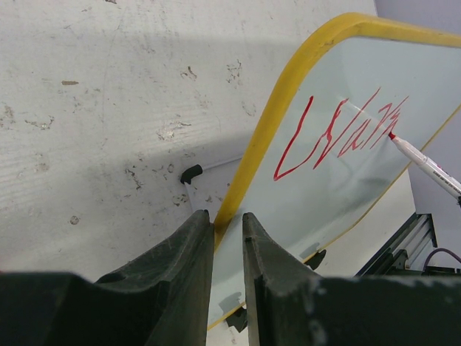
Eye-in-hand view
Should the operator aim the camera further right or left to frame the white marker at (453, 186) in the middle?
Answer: right
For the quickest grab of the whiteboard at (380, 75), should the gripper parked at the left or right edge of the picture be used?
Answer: right
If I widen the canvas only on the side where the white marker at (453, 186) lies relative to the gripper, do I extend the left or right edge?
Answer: right
